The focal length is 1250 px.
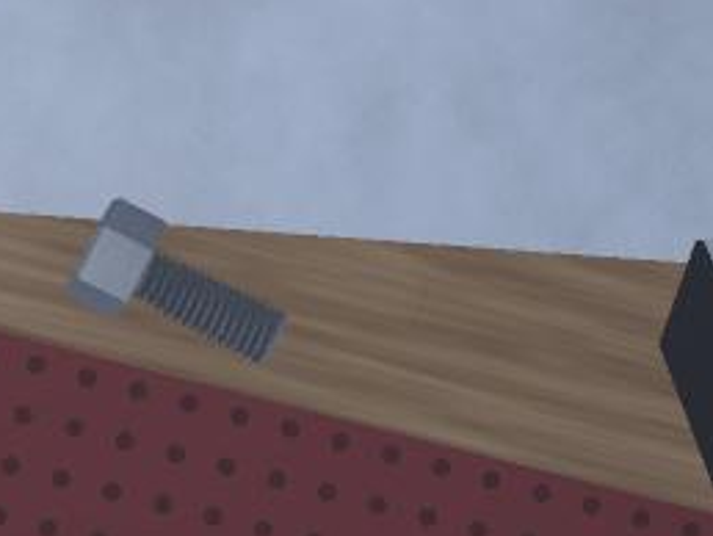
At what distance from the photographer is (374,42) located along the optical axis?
336 mm

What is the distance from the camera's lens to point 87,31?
323 mm

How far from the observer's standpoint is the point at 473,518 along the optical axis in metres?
1.02

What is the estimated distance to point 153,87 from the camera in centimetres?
32.8

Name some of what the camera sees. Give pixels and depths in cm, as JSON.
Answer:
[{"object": "bolt", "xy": [175, 285], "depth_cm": 31.8}]

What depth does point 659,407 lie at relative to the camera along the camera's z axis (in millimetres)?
362
